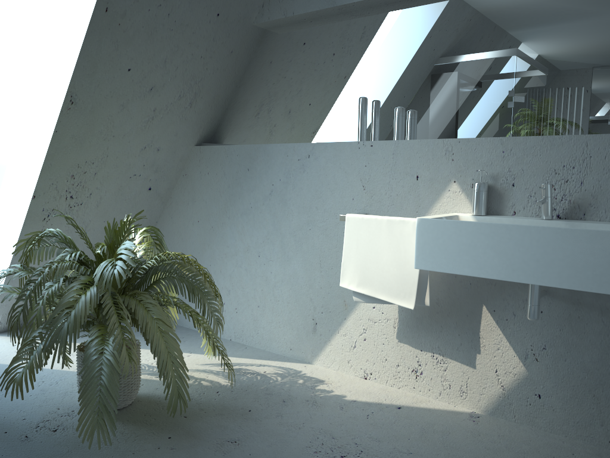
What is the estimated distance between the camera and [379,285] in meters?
2.42

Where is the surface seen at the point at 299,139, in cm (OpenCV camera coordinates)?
(-3, -51, 305)

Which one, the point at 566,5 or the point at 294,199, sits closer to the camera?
the point at 566,5

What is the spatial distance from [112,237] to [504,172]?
1.69m

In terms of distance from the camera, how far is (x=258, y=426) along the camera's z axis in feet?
7.26

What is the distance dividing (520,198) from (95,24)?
206 centimetres

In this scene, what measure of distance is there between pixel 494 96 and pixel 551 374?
1.22 metres

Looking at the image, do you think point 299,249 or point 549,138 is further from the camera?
point 299,249

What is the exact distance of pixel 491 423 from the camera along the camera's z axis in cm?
228

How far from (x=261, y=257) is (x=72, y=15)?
1586 millimetres

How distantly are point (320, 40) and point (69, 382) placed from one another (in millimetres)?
2222

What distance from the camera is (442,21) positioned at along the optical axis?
249 centimetres

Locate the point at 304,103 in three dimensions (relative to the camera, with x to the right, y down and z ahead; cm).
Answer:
(0, -72, 301)

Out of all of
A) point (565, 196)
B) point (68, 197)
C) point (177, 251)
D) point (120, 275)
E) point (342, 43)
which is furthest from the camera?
point (177, 251)

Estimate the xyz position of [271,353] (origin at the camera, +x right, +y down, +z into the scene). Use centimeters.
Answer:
(-19, 74, 312)

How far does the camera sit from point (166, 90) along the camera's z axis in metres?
2.98

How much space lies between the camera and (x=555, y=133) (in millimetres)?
2221

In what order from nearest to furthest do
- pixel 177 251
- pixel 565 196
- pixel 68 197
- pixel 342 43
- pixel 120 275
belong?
pixel 565 196 < pixel 120 275 < pixel 342 43 < pixel 68 197 < pixel 177 251

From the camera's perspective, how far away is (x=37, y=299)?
6.93 ft

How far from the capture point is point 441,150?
2407 millimetres

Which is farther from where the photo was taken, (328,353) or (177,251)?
(177,251)

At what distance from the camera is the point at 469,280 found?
237 cm

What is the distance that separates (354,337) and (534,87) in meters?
1.47
